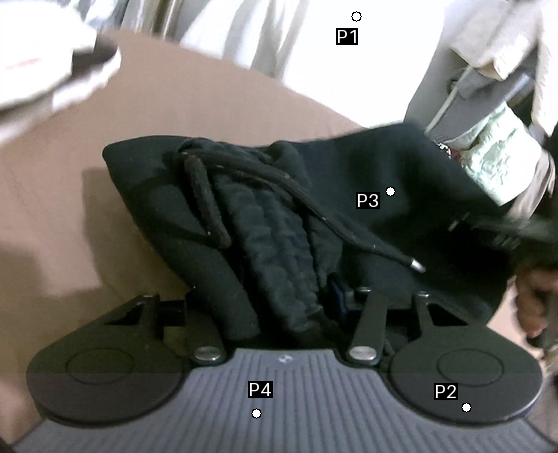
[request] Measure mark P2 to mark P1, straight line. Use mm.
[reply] 783mm
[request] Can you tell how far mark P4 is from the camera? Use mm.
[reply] 45mm
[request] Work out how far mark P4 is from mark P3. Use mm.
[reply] 185mm
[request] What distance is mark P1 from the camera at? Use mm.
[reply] 511mm
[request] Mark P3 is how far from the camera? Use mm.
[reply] 192mm
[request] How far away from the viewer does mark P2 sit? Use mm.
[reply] 37mm
